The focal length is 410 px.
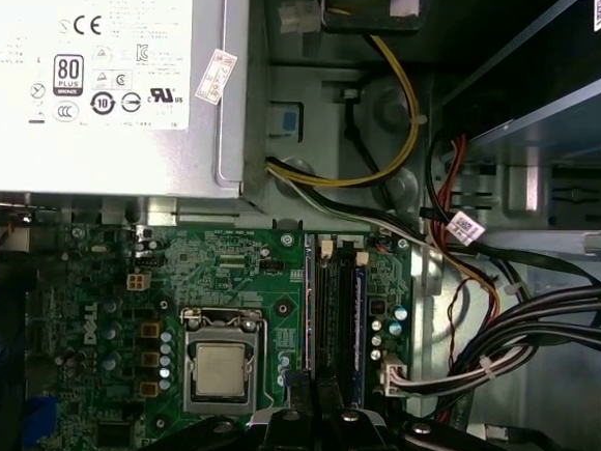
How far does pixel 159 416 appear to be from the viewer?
0.25m

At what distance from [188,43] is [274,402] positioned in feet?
0.70

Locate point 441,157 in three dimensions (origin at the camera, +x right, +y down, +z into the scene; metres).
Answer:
(0.090, -0.043, 0.264)

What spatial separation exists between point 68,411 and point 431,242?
0.809ft

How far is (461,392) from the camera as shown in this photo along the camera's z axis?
0.657 ft

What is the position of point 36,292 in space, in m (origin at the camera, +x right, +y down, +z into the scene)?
(-0.166, 0.043, 0.252)

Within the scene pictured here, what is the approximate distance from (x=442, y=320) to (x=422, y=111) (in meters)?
0.14

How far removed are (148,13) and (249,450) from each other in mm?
121

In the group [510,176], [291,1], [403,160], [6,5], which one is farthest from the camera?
[510,176]

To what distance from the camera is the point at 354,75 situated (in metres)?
0.27

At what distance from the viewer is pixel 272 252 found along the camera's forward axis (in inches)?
10.17

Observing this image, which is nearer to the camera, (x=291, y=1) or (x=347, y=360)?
(x=291, y=1)

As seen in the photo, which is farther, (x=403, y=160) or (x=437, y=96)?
(x=437, y=96)

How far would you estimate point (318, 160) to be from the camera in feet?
0.88

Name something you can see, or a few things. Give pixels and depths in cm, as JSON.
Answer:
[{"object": "power supply", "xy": [92, 76], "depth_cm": 11.6}]

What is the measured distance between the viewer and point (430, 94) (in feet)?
0.88

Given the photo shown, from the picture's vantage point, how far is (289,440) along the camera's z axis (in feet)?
0.30

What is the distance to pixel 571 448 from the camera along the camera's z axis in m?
0.28
